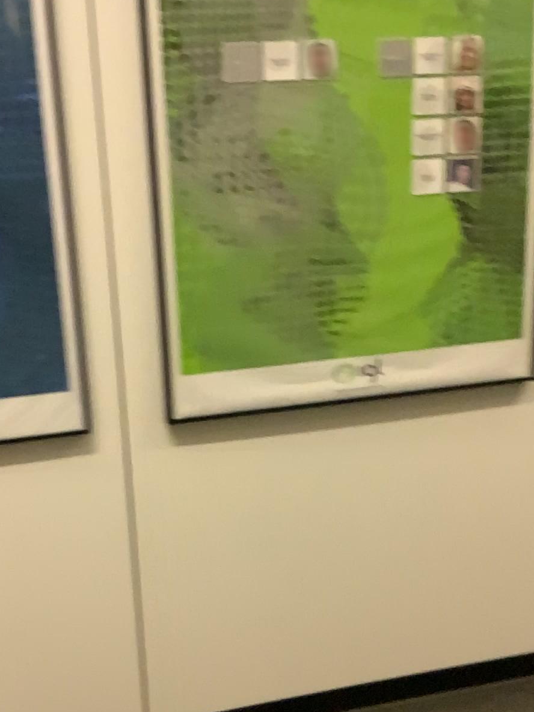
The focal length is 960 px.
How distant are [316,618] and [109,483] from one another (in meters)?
0.65

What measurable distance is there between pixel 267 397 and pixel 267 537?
36 centimetres

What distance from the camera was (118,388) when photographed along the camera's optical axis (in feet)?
6.93

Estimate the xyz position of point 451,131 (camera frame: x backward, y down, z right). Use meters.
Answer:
(-2.19, -0.50, 0.41)

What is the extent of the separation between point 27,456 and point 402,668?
1.15 m

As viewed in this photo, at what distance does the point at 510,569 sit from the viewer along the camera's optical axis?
2545mm

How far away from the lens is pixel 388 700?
2.50 meters

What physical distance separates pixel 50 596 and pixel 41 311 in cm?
66

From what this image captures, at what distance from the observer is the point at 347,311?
2.21 m

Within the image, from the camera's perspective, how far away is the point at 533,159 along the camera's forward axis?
7.50 feet

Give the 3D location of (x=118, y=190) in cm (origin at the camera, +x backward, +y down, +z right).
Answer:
(-202, -35, -31)

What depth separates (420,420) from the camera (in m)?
2.36

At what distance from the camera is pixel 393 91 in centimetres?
213

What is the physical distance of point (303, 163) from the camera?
6.91 feet

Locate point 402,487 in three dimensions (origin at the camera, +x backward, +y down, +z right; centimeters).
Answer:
(-239, 33, 33)

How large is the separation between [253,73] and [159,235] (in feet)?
1.28

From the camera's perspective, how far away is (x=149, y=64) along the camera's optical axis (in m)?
1.97
